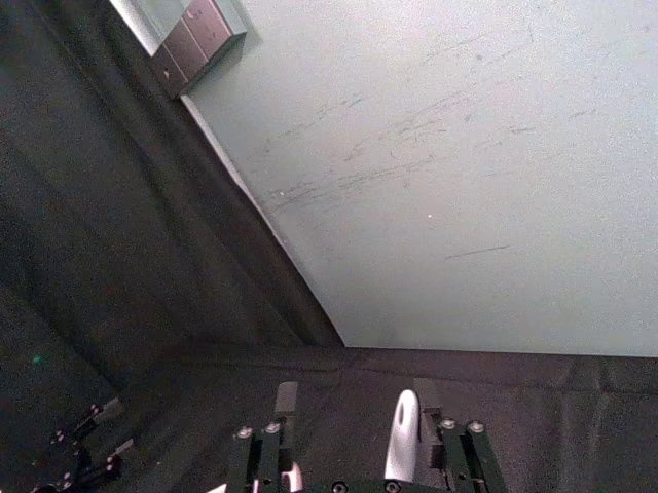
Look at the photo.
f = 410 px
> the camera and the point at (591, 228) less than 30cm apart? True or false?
False.
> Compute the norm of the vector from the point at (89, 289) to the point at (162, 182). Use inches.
That's roughly 10.7in.
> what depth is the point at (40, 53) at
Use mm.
It's about 775mm away.
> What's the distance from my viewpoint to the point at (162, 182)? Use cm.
89.8cm from the camera.
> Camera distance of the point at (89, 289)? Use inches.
It's roughly 33.1in from the lens.
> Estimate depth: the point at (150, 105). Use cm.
Close to 86.3cm.
